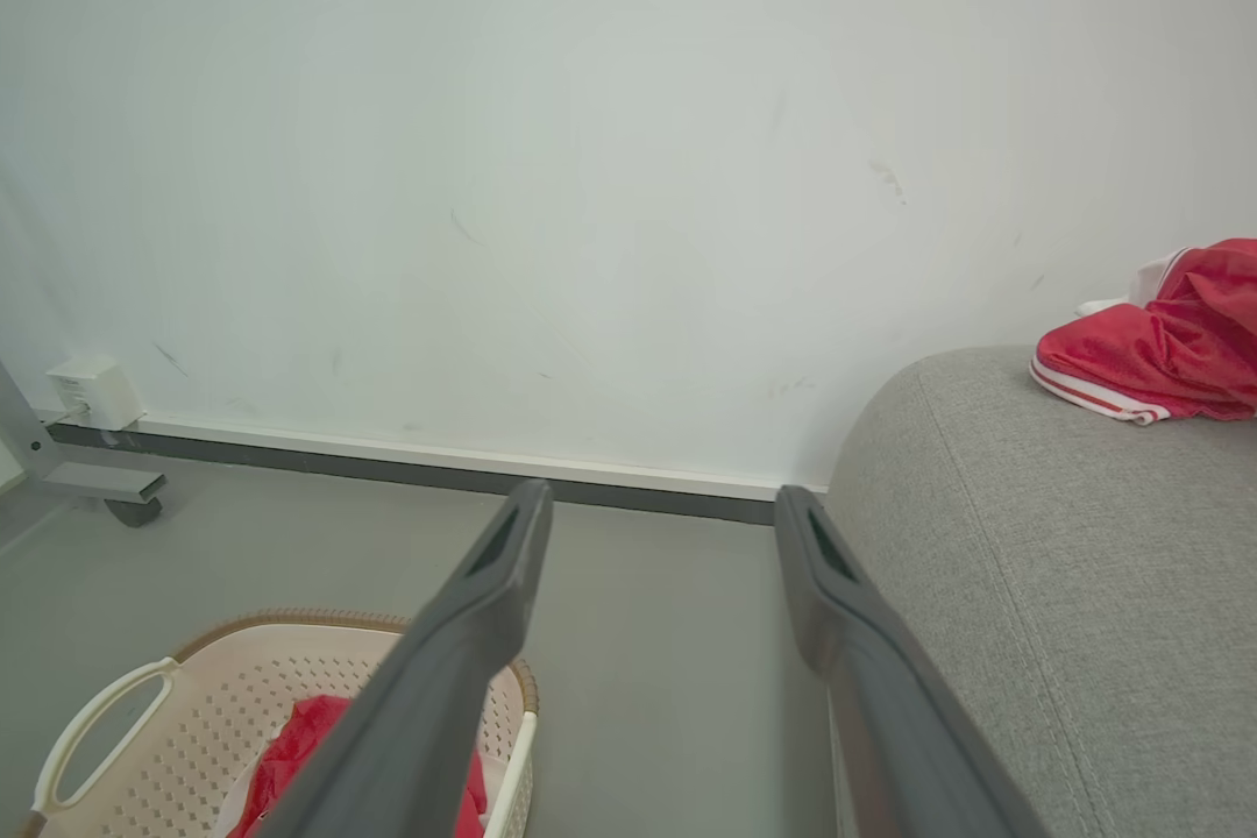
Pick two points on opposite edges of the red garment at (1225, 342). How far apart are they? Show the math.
Real span ≈ 9.8 cm
Edge pixels: (1223, 418), (1229, 240)
Span in the image = √((1229 - 1223)² + (418 - 240)²) = 178 px
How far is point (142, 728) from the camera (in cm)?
38.6
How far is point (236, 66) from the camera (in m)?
0.528
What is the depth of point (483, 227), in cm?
59.0
